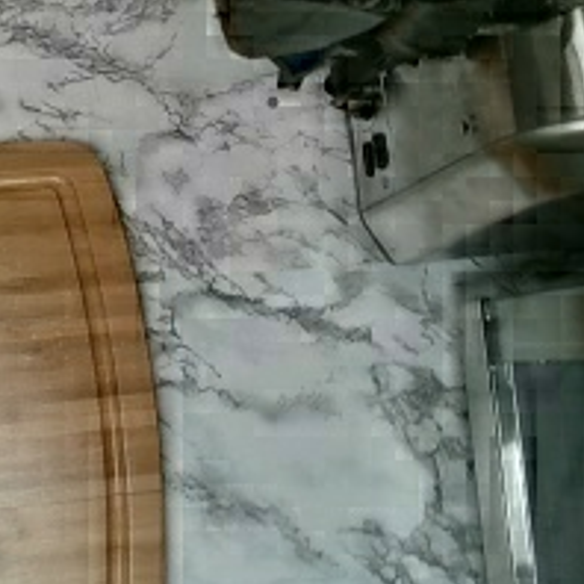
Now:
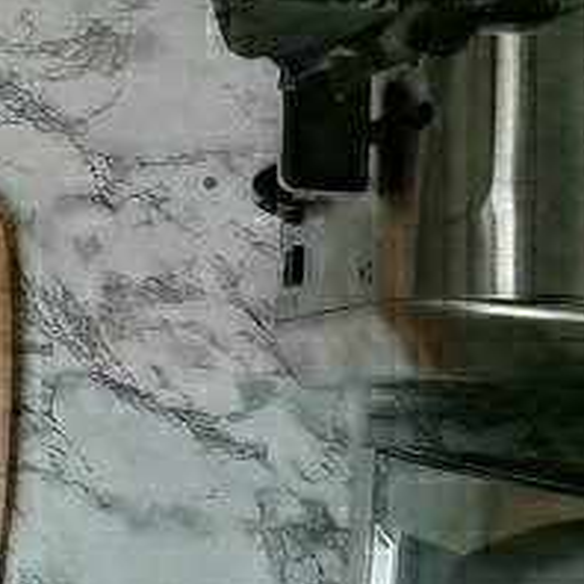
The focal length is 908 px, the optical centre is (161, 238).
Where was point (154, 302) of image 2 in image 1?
[245, 217]
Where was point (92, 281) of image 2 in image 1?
[187, 208]
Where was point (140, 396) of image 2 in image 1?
[250, 303]
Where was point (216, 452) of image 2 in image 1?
[327, 340]
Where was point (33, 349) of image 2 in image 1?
[147, 278]
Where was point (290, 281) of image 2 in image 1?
[375, 168]
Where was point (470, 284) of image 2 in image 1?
[566, 110]
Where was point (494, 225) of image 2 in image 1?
[582, 56]
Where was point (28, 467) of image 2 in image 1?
[164, 382]
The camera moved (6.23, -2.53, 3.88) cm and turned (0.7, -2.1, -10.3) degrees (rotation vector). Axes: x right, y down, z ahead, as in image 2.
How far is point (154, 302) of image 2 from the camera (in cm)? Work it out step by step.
Match in image 1: (245, 217)
Lens distortion: small
With the camera's turn undone = (245, 217) rotated by (-0.7, 2.1, 10.3) degrees = (280, 246)
Parallax in x = 280 − 154 = 126 px
Pixels from centre = 280 − 161 = 119 px
Depth = (focal length × move right − pixels from centre × move ahead) / parallax = (908 × 6.23 − 119 × 3.88) / 126 = (5656.84 − 461.72) / 126 = 5195.12 / 126 = 41.2 cm
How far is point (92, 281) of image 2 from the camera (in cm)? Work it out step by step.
Match in image 1: (187, 208)
Lens distortion: small
With the camera's turn undone = (187, 208) rotated by (-0.7, 2.1, 10.3) degrees = (224, 227)
Parallax in x = 224 − 92 = 132 px
Pixels from centre = 224 − 161 = 63 px
Depth = (focal length × move right − pixels from centre × move ahead) / parallax = (908 × 6.23 − 63 × 3.88) / 132 = (5656.84 − 244.44) / 132 = 5412.4 / 132 = 41.0 cm
